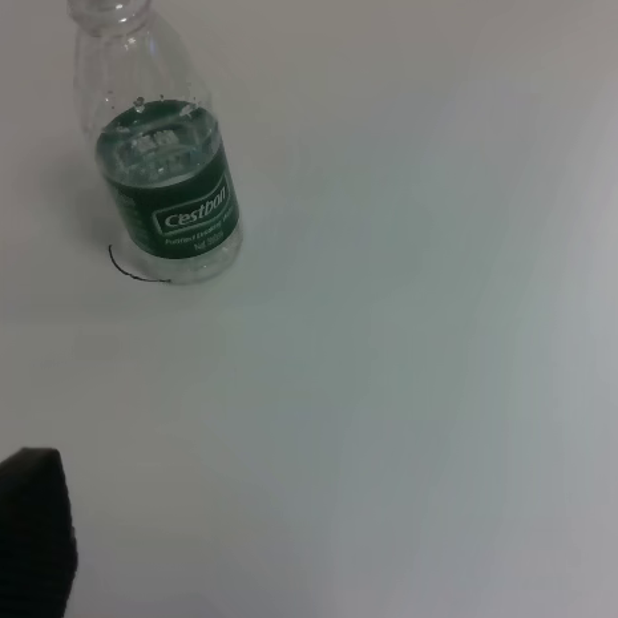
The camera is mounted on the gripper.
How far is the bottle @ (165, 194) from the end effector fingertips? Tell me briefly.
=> Around 293 mm to the bottle @ (165, 194).
